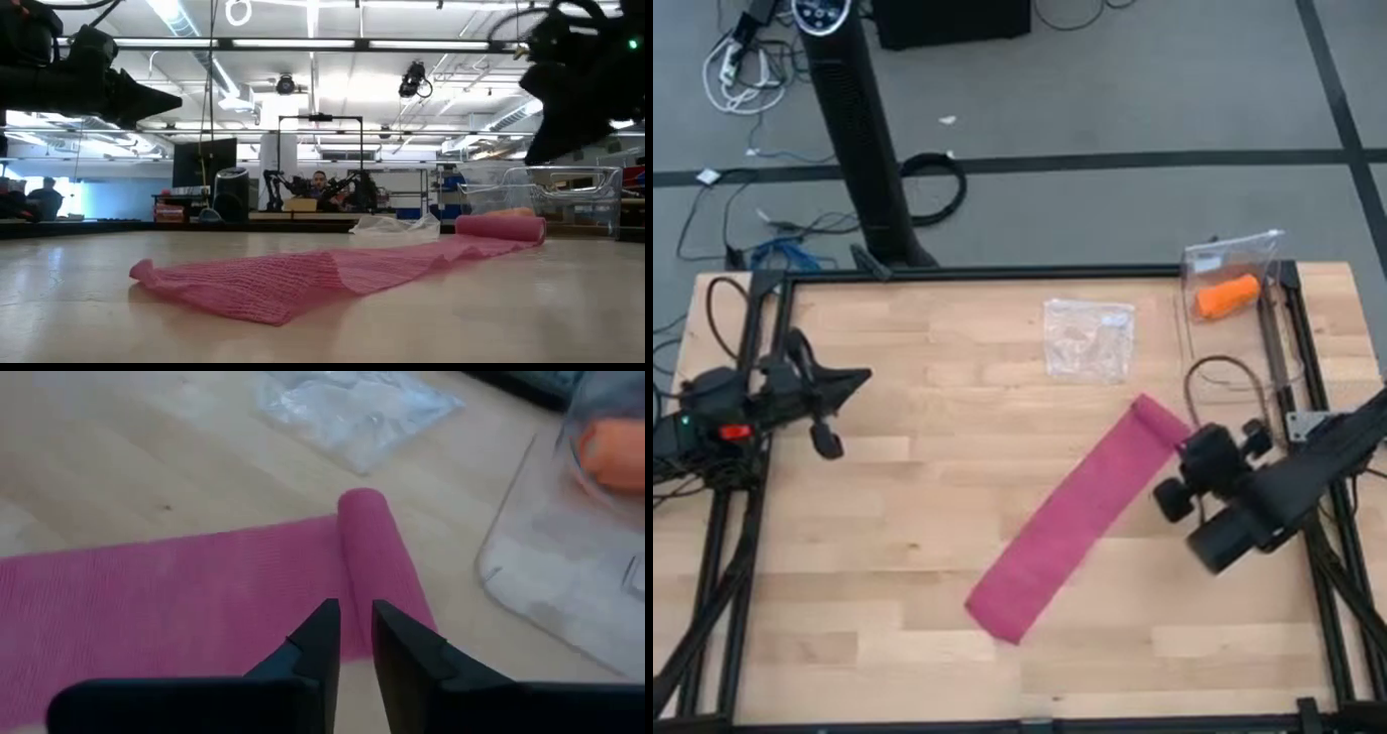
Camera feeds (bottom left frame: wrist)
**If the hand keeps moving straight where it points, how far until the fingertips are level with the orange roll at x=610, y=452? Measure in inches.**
7.2

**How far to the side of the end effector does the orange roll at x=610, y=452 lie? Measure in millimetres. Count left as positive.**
-223

